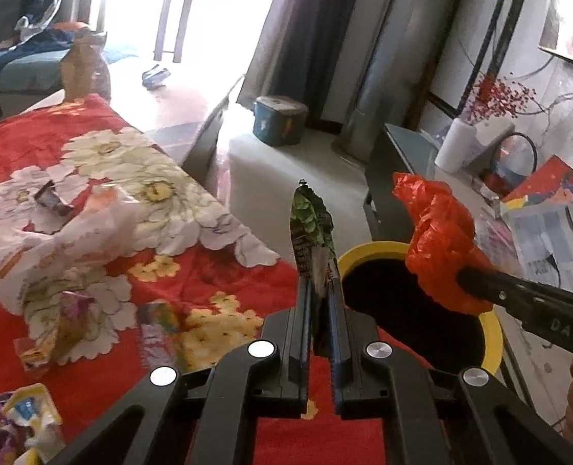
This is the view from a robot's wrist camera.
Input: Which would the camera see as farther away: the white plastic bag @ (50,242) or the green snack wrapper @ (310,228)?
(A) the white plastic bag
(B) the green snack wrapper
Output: A
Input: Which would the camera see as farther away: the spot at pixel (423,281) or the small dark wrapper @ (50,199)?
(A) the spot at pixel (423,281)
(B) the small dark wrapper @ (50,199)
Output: B
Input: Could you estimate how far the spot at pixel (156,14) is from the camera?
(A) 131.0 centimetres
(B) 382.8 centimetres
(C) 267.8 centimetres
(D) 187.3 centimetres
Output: D
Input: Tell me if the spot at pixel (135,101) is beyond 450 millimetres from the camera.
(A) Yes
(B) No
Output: A
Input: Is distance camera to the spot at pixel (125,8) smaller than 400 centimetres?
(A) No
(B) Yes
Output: B
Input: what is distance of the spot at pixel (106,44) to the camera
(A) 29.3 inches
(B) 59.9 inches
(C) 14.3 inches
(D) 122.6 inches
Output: B
